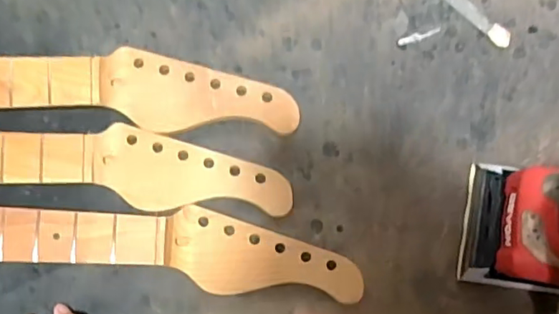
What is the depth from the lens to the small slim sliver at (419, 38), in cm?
50.9
